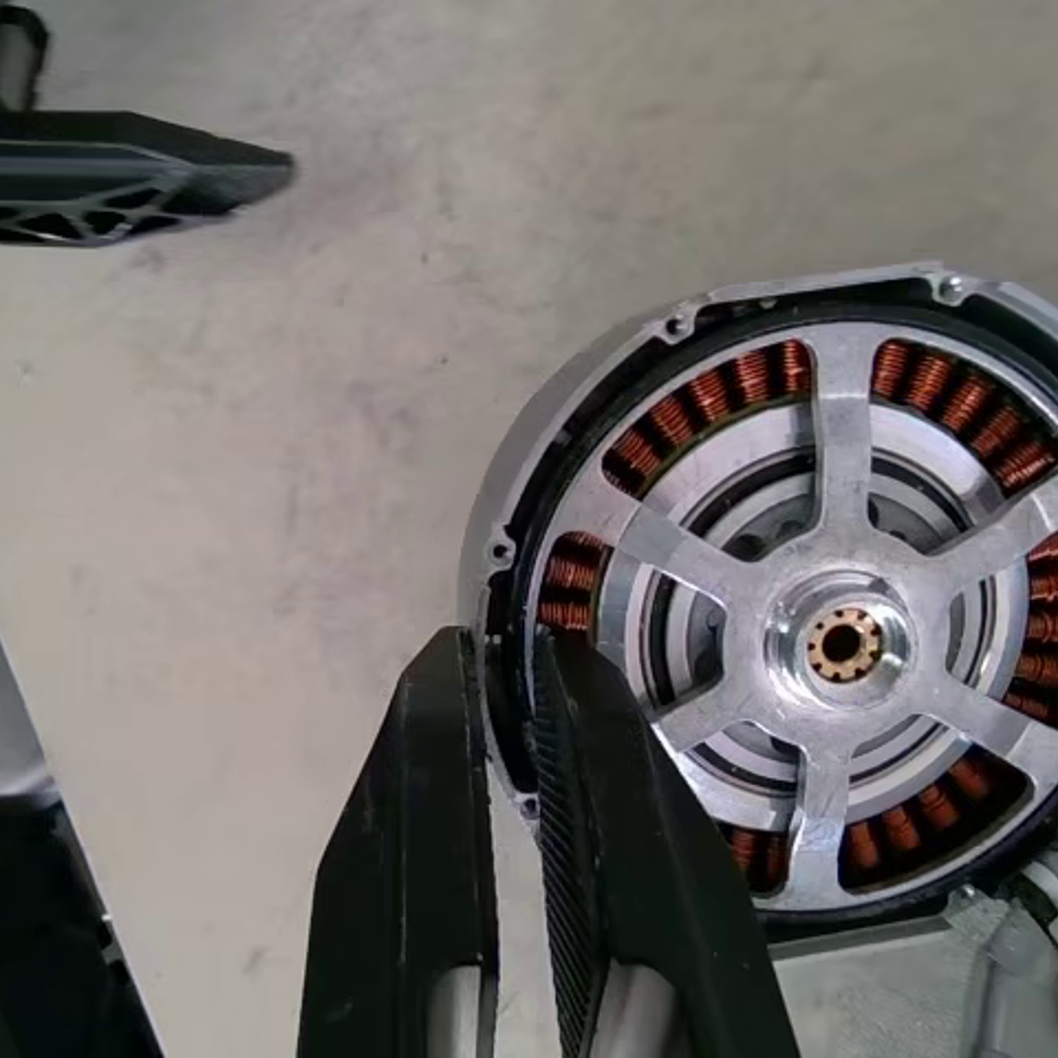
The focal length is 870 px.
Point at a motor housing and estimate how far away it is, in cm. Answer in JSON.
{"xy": [810, 642], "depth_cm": 9.4}
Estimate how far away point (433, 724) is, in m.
0.078
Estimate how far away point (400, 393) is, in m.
0.186
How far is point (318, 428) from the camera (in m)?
0.192
